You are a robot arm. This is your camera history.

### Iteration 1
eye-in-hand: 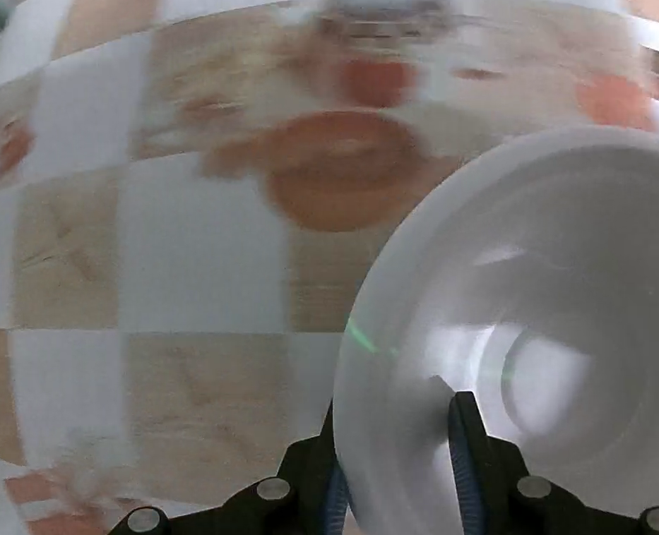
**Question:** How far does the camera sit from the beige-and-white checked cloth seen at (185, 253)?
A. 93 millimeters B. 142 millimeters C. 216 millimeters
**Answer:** B.

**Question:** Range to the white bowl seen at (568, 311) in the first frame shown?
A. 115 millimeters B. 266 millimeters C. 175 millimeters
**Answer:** A.


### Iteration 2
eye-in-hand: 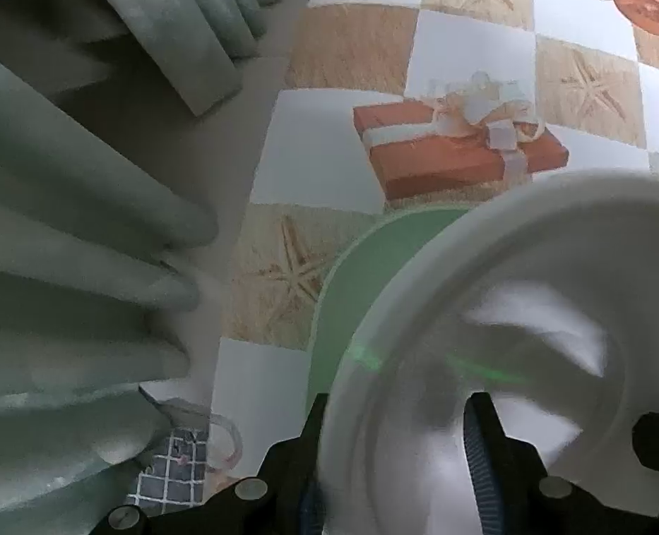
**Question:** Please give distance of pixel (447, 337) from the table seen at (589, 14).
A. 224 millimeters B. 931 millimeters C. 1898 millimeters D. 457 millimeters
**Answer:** A.

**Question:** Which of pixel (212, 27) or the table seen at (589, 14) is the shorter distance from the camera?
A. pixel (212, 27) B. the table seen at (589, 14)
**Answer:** B.

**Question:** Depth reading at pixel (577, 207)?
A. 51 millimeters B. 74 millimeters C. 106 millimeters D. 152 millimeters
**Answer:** B.

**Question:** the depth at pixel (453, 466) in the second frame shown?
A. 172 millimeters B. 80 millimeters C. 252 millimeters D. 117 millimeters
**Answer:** D.

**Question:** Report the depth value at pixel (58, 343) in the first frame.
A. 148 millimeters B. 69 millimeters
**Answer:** A.

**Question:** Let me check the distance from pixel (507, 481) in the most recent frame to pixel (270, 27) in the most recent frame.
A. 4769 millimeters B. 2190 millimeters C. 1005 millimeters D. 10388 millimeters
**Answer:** C.

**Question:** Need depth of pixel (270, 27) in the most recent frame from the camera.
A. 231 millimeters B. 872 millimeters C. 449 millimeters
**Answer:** B.

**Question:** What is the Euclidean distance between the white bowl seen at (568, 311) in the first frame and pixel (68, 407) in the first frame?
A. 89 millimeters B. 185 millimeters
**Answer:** B.

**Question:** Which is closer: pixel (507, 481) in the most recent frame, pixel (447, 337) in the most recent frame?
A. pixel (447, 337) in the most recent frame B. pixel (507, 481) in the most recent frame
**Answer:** B.

